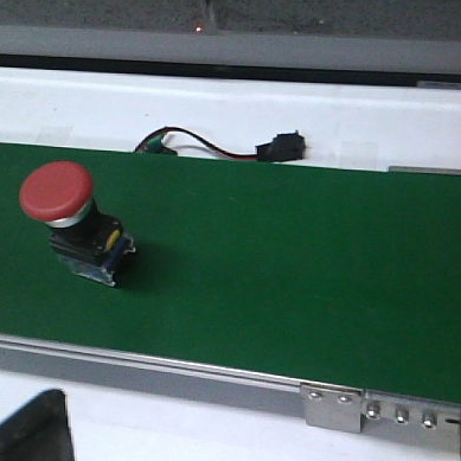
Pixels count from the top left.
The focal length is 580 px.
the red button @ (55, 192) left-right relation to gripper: left
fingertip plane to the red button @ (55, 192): 0.19m
